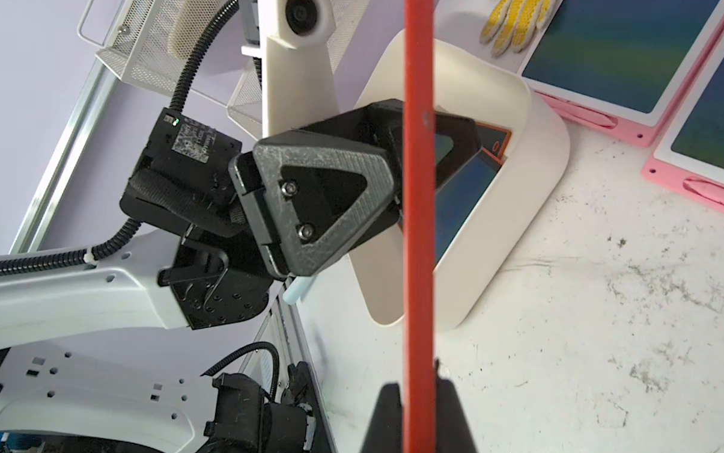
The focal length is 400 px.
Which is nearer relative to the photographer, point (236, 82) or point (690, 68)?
point (690, 68)

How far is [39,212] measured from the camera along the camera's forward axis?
2.122 feet

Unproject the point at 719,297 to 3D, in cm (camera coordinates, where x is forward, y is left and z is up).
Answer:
(22.9, -22.0, -4.1)

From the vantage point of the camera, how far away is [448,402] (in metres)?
0.087

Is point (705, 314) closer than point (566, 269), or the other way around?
point (705, 314)

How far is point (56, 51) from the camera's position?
587 millimetres

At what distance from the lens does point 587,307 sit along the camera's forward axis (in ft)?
0.984

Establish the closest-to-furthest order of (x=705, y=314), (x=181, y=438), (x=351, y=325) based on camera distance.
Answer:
(x=705, y=314), (x=181, y=438), (x=351, y=325)

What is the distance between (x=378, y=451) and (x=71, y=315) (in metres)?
0.363

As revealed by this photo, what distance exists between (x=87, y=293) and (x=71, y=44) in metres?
0.419

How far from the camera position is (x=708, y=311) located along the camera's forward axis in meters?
0.232

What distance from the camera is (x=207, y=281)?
33.7 cm

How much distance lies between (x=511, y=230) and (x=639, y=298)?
0.113m

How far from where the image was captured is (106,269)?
34.1 centimetres

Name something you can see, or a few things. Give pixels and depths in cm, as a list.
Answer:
- cream storage box (530, 170): 32.6 cm

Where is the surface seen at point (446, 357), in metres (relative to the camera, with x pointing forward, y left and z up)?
(0.413, -0.087, -0.119)

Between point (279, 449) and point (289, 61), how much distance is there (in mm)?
473

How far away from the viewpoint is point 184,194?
283mm
